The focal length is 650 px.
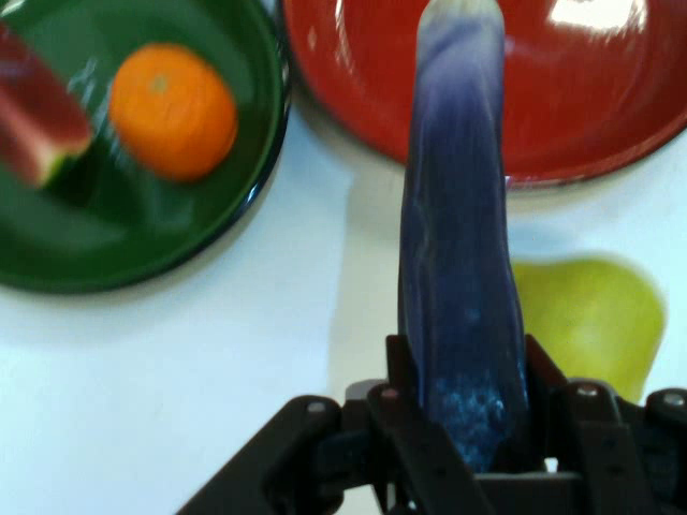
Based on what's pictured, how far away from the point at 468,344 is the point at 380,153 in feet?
0.675

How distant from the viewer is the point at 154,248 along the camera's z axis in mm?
351

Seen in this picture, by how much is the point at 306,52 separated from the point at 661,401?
273 millimetres

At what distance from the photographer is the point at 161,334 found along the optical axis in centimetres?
34.7

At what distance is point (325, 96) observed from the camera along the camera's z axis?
345 mm

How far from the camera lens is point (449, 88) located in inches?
7.05

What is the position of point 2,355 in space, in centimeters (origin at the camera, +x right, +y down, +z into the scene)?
(-18.1, 5.3, 34.8)

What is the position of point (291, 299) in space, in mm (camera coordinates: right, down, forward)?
(-28, 23, 348)

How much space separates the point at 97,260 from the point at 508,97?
24.3 cm

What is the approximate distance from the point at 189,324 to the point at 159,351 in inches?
0.81

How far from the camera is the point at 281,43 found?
0.359 m

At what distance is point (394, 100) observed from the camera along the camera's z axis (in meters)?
0.370

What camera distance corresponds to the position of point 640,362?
1.038 feet

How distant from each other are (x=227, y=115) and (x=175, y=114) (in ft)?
0.100

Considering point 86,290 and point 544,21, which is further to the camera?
point 544,21

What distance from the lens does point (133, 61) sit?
33.3cm

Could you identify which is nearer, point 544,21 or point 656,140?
point 656,140

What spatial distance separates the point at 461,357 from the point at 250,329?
0.208 meters

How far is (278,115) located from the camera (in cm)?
34.9

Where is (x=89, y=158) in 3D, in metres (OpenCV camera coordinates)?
(-0.144, -0.056, 0.371)

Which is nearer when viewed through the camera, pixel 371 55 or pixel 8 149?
pixel 8 149
